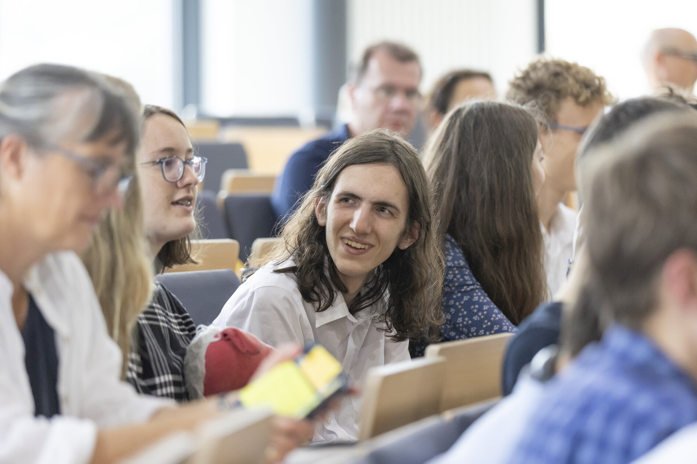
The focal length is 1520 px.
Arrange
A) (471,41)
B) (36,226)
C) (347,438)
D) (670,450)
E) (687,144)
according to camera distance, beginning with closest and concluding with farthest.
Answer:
(670,450) → (687,144) → (36,226) → (347,438) → (471,41)

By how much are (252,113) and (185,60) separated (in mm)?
886

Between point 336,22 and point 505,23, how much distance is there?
1840 millimetres

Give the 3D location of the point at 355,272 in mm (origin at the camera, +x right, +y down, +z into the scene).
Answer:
(18, 105, 3924)

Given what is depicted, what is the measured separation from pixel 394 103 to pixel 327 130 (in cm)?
653

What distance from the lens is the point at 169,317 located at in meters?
3.32

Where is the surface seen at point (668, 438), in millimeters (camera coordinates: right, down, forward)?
(327, 211, 1558)

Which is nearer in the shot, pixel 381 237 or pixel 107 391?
pixel 107 391

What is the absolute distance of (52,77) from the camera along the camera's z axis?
222 centimetres

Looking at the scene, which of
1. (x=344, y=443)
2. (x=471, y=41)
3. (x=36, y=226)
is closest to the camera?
(x=36, y=226)

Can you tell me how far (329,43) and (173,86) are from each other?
177cm

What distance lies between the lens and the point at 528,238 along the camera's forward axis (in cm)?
444

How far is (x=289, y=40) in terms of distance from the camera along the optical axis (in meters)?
15.6

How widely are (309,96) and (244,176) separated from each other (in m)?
7.70

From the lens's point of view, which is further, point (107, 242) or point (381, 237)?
point (381, 237)

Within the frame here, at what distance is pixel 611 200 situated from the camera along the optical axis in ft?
5.71

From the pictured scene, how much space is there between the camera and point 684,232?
167 cm

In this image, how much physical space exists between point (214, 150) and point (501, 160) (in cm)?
589

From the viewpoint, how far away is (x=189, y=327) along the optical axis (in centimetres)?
342

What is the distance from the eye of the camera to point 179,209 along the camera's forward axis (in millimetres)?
4017

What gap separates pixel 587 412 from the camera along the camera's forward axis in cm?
157

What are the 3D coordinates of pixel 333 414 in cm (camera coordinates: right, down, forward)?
(-4, 46, 387)

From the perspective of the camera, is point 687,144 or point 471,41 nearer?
point 687,144
